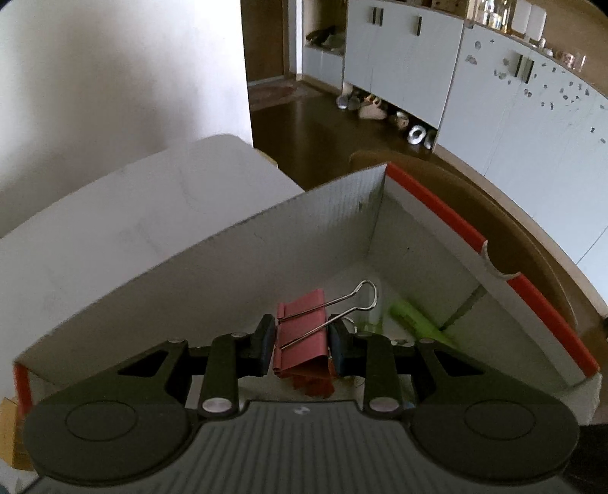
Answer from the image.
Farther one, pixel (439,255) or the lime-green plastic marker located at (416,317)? The lime-green plastic marker located at (416,317).
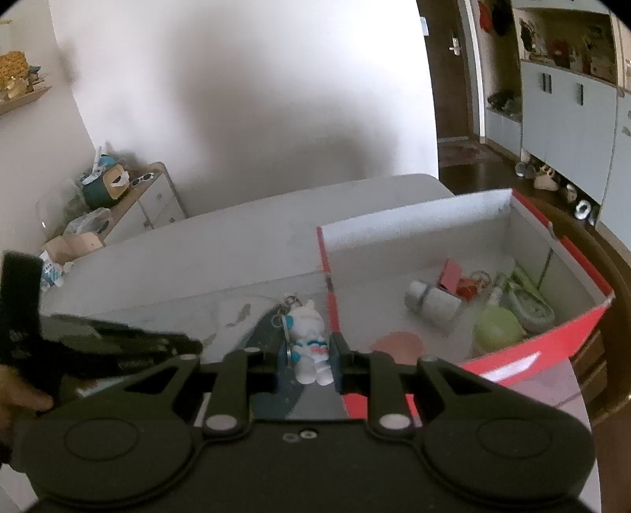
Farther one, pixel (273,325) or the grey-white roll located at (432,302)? Pixel (273,325).
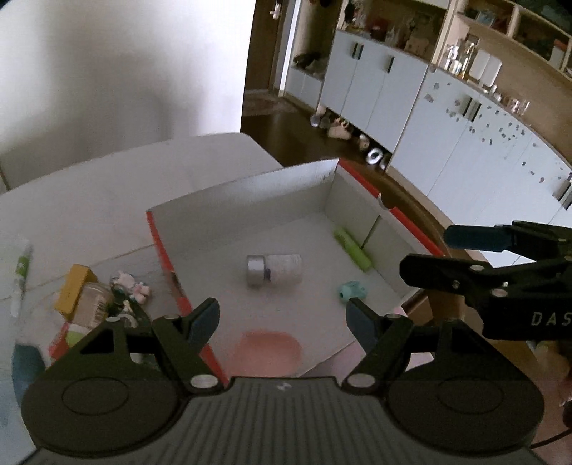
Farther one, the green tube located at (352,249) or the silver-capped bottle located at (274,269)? The green tube.
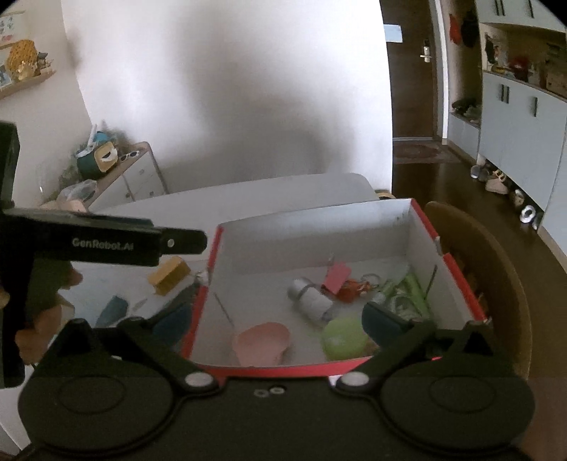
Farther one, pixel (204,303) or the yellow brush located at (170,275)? The yellow brush located at (170,275).
